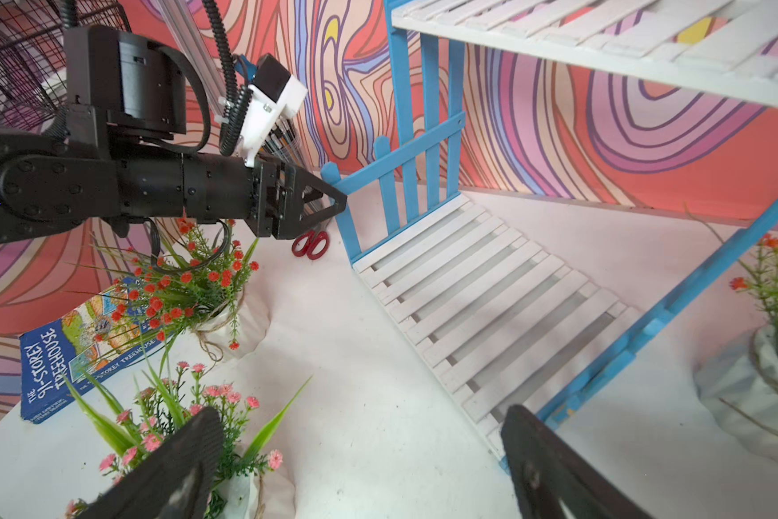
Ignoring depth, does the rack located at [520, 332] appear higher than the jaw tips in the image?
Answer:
yes
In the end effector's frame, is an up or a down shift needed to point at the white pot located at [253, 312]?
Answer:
down
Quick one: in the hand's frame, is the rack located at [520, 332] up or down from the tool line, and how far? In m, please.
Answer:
0.139 meters down
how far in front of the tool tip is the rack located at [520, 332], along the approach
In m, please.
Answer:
0.203 meters
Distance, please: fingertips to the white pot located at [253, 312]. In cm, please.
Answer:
33.2 centimeters
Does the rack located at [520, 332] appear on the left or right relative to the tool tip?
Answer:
right
